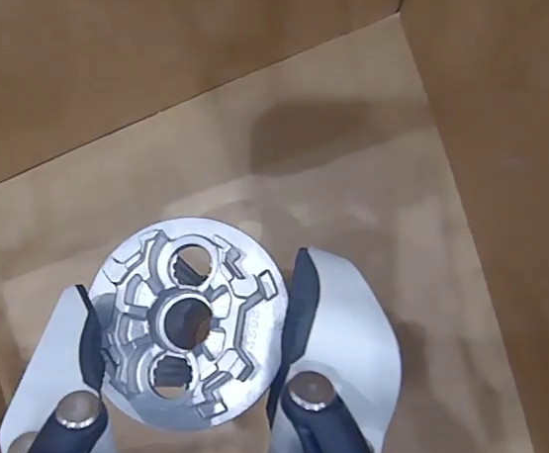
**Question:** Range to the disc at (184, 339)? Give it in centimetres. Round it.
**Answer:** About 12 centimeters.

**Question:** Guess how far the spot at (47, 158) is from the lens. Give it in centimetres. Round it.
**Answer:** About 20 centimeters.

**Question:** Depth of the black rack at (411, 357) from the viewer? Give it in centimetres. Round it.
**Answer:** Not in the image.

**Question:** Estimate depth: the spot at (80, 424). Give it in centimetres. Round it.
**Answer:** About 8 centimeters.

